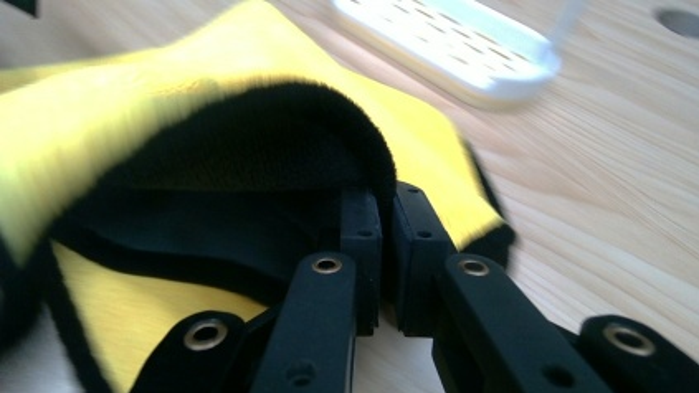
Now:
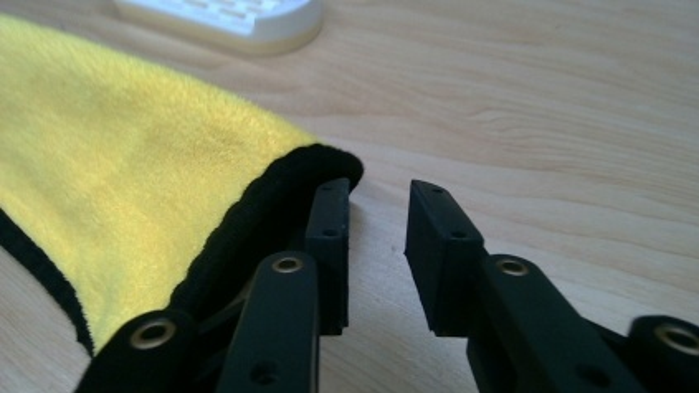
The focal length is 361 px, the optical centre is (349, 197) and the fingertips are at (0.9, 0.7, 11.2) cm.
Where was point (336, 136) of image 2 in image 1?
[561, 219]
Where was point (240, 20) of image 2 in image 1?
[463, 67]
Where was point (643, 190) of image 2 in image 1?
out of view
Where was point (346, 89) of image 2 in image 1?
[569, 171]
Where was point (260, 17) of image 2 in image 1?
[494, 76]
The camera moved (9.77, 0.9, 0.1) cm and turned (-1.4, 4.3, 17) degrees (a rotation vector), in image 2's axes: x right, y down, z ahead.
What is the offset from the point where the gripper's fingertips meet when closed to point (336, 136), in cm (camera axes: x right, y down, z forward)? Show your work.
In image 1: (561, 219)
Lens distortion: small
Without the rotation = (561, 219) rotated by (1.4, -4.3, -17) degrees = (523, 153)
Parallax in x = 523 − 336 = 187 px
Pixels from centre = 523 − 349 = 174 px
Depth = (focal length × move right − pixels from centre × move ahead) ÷ parallax = (361 × 9.77 − 174 × 0.1) ÷ 187 = (3526.97 − 17.4) ÷ 187 = 3509.57 ÷ 187 = 18.8 cm
Right of the camera = (x − centre x) × depth ÷ focal length = (336 − 349) × 18.8 ÷ 361 = -0.7 cm
Down from the camera = (y − centre y) × depth ÷ focal length = (136 − 197) × 18.8 ÷ 361 = -3.2 cm
Offset = (right, down, depth) − fingertips = (-0.7, -3.2, 18.8) − (0.9, 0.7, 11.2) = (-1.6, -3.9, 7.6) cm
Would the fingertips close on that exact spot? no
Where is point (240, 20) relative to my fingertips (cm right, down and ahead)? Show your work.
In image 1: (463, 67)
Lens distortion: small
Without the rotation = (463, 67) rotated by (1.4, -4.3, -17) degrees = (392, 36)
Parallax in x = 392 − 240 = 152 px
Pixels from centre = 392 − 349 = 43 px
Depth = (focal length × move right − pixels from centre × move ahead) ÷ parallax = (361 × 9.77 − 43 × 0.1) ÷ 152 = (3526.97 − 4.3) ÷ 152 = 3522.67 ÷ 152 = 23.2 cm
Right of the camera ≈ -7.1 cm
Down from the camera ≈ -11.5 cm
Offset = (right, down, depth) − fingertips = (-7.1, -11.5, 23.2) − (0.9, 0.7, 11.2) = (-8.0, -12.2, 12.0) cm
Would the fingertips close on that exact spot? no
